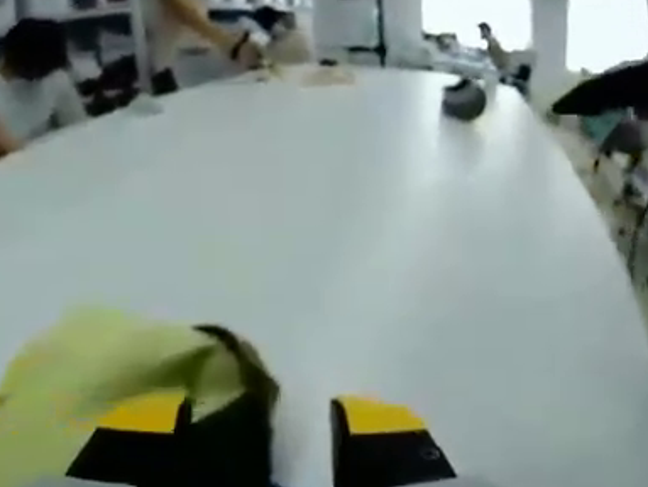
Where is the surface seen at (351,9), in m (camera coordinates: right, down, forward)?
(0.542, -3.399, 4.481)

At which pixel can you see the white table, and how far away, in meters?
(388, 225), 0.347 meters

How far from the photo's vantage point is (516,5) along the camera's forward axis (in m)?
3.59

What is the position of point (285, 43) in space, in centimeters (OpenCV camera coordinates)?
(-23.4, -147.4, 235.5)

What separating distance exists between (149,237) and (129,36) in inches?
115.73

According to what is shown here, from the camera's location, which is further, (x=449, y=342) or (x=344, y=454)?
(x=449, y=342)

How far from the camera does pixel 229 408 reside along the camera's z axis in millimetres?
143

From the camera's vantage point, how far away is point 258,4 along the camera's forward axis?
113.93 inches

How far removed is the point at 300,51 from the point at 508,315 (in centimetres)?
263.4

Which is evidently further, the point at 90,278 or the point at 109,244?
the point at 109,244

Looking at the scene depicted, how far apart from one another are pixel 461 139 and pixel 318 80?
736mm

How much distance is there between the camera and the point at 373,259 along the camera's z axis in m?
0.30

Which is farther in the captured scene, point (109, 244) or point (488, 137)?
point (488, 137)

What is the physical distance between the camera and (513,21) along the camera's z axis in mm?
3746

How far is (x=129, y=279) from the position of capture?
0.26 m

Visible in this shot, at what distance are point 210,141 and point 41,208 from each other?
307mm

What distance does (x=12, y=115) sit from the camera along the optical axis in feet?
2.60

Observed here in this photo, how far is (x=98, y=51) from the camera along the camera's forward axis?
81.78 inches

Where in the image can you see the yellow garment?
(76, 386)
